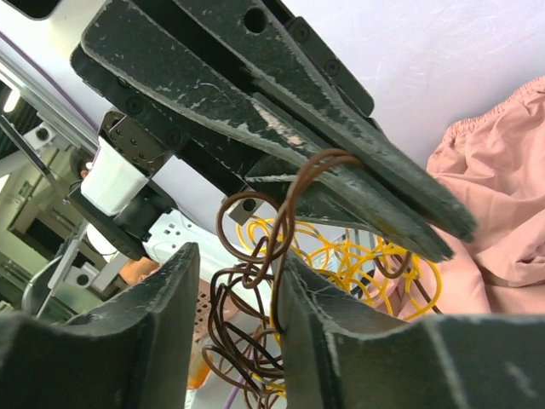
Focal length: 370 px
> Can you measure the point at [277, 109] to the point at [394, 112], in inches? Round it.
roughly 23 in
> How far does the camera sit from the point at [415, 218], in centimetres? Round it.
roughly 9 cm
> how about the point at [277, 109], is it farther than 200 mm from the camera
no
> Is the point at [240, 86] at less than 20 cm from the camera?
yes
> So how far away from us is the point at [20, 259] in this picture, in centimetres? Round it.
roughly 417 cm
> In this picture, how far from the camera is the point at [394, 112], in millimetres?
roughly 628 mm
